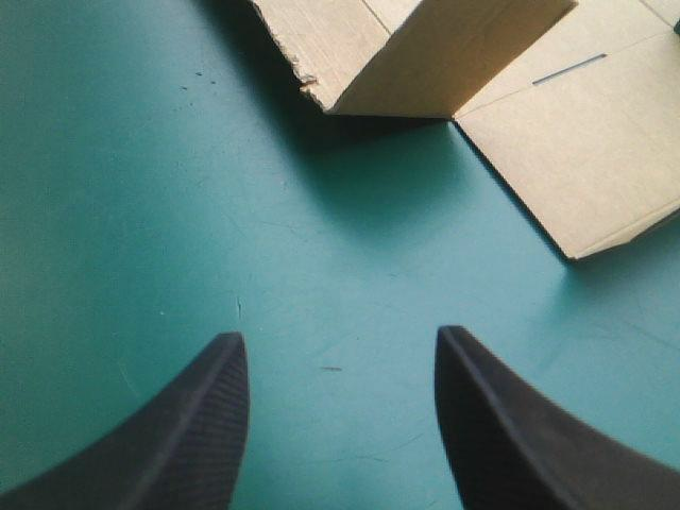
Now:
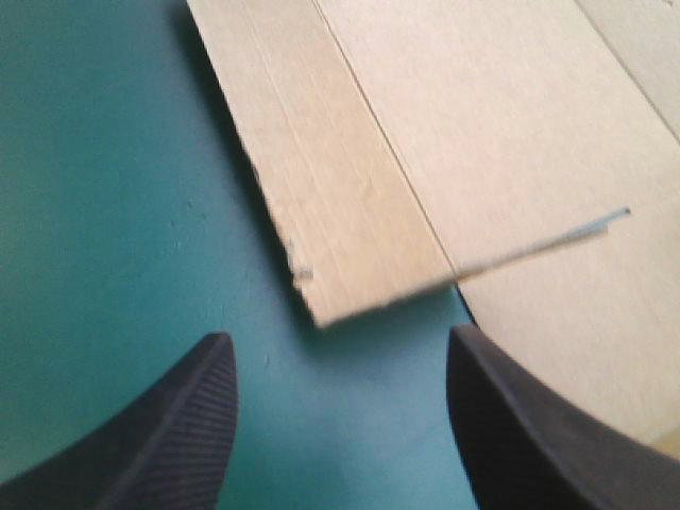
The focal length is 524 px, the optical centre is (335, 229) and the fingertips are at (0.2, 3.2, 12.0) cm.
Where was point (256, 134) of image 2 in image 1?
out of view
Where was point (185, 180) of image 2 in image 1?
[175, 59]
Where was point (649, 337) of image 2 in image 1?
[638, 144]
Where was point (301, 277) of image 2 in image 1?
[308, 82]
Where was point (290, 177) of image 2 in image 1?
[289, 18]
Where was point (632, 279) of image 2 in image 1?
[615, 103]
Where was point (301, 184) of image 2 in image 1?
[299, 24]
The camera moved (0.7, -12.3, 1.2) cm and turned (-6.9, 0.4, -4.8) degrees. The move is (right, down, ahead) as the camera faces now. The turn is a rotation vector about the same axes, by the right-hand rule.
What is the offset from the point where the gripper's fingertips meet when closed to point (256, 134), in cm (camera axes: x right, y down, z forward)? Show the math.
In image 1: out of view, so can't triangulate
Depth by eye: about 26.7 cm
Right of the camera = (x - centre x) * depth / focal length = (256 - 335) * 26.7 / 524 = -4.0 cm
Down from the camera = (y - centre y) * depth / focal length = (134 - 229) * 26.7 / 524 = -4.8 cm
Offset = (right, down, depth) - fingertips = (-4.0, -4.8, 26.7) - (0.2, 3.2, 12.0) = (-4.2, -8.0, 14.7) cm
Would closing now pinch that exact spot? no
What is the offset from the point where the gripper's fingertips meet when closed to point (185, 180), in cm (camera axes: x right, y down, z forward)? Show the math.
In image 1: (175, 59)
Lens distortion: small
With the camera's turn undone = (175, 59) rotated by (6.9, -0.4, 4.8) degrees = (181, -28)
Parallax in y = -28 - 180 = -208 px
Pixels from centre = -28 - 229 = -257 px
Depth = (focal length * move down - pixels from centre * move ahead) / parallax = (524 * (-12.3) - (-257) * 1.2) / (-208) = (-6445.2 - (-308.4)) / (-208) = -6136.8 / (-208) = 29.5 cm
Right of the camera = (x - centre x) * depth / focal length = (185 - 335) * 29.5 / 524 = -8.4 cm
Down from the camera = (y - centre y) * depth / focal length = (180 - 229) * 29.5 / 524 = -2.8 cm
Offset = (right, down, depth) - fingertips = (-8.4, -2.8, 29.5) - (0.2, 3.2, 12.0) = (-8.6, -6.0, 17.5) cm
Would closing now pinch that exact spot? no
